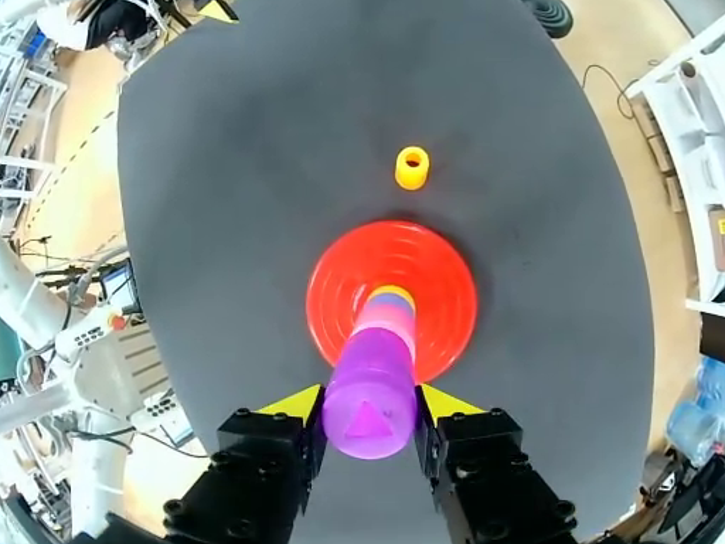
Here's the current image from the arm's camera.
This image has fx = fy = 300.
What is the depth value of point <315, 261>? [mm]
~315 mm

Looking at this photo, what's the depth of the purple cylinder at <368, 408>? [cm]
~11.9 cm

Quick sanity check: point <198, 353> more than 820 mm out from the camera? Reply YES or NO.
NO

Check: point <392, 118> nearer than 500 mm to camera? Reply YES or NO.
YES

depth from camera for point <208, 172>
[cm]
~32.9 cm

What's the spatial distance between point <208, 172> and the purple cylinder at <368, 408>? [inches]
~13.5 in

